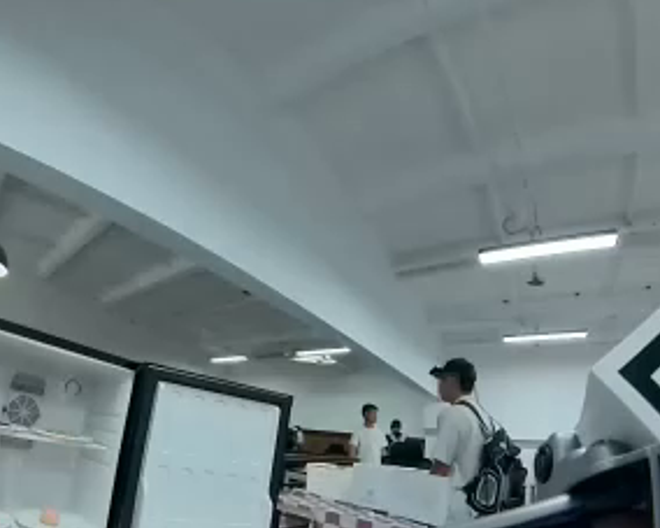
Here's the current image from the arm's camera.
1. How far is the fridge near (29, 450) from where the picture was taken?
Its depth is about 564 mm.
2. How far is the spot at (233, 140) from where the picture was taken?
Its depth is about 2545 mm.
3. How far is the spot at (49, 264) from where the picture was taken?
Its depth is about 3806 mm.
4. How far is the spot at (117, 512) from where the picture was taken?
Its depth is about 537 mm.
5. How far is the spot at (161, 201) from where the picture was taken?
Its depth is about 1841 mm.
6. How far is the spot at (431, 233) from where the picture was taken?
Its depth is about 4209 mm.
